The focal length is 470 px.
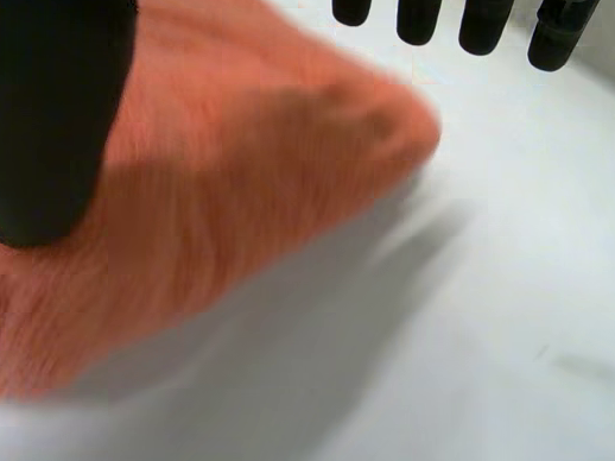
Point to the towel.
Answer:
(228, 182)

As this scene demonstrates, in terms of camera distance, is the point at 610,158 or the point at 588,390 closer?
the point at 588,390

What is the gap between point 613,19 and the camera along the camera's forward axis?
0.549 meters

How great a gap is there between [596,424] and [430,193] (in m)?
0.136

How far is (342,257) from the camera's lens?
205 mm

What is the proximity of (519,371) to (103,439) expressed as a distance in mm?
157

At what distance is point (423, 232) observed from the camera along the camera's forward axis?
0.237m

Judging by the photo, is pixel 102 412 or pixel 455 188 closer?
pixel 102 412

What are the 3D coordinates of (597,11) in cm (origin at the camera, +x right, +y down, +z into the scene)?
(36.5, -27.6, 55.6)

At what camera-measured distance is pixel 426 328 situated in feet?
0.635

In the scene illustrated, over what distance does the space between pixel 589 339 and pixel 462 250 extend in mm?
74

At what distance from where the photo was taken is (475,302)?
0.702 ft

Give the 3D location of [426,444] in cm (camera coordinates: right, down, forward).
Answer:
(4.1, 7.3, 15.9)

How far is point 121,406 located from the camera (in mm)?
140

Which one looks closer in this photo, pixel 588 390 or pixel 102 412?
pixel 102 412

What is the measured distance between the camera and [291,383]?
15.9 centimetres

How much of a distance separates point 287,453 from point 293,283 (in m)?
0.063

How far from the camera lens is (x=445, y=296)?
0.211m
